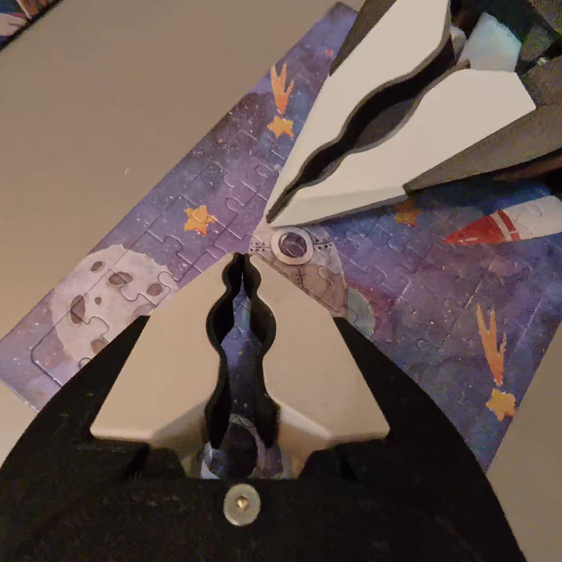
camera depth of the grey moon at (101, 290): 146 mm
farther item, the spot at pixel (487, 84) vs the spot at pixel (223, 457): The spot at pixel (223, 457)
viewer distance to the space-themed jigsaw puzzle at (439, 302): 176 mm
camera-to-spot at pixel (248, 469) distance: 137 mm
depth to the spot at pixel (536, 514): 155 mm
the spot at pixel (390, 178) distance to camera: 125 mm
